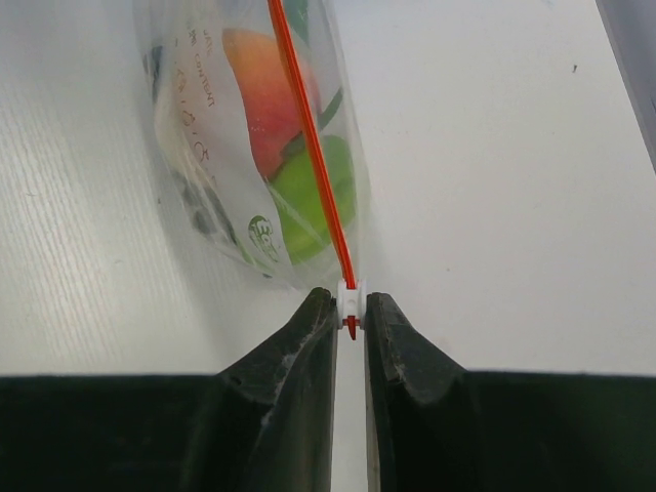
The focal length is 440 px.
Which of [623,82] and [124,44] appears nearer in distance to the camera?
[124,44]

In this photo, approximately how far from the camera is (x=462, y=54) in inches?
18.20

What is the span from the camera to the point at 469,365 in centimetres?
42.1

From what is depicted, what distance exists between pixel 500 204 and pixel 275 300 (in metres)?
0.25

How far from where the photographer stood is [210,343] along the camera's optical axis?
0.37m

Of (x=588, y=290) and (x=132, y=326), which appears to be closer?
(x=132, y=326)

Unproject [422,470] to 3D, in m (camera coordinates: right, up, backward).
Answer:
(0.011, -0.027, -0.052)

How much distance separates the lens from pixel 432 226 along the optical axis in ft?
1.41

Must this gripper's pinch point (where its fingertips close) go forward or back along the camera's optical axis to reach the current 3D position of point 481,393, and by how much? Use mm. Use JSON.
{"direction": "back", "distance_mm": 117}

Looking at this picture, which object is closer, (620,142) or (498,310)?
(498,310)

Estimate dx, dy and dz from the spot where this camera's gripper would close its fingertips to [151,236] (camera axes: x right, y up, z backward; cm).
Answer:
(-15.0, 2.6, -21.7)

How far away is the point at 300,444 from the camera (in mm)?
65

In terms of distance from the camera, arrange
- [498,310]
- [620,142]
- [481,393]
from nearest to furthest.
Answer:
[481,393] < [498,310] < [620,142]

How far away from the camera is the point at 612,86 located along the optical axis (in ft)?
1.68

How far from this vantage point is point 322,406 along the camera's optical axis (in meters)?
0.10

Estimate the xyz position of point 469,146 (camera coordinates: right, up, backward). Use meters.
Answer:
(0.149, 0.104, -0.451)

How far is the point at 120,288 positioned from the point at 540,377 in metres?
0.37

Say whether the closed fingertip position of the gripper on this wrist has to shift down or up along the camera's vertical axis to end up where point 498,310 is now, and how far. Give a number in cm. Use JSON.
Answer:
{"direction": "down", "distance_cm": 4.7}

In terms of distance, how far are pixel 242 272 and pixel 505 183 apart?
286 mm

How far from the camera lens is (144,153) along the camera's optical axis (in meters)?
0.37

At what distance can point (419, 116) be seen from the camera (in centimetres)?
44.0

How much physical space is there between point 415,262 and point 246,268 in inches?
6.21

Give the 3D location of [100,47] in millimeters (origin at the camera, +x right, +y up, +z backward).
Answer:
(-186, 163, -374)

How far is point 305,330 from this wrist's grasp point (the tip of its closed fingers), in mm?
46

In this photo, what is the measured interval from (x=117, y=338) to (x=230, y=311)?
0.09 meters

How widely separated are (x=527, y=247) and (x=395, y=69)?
0.23m

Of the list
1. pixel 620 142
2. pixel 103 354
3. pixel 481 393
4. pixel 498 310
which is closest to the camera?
pixel 481 393
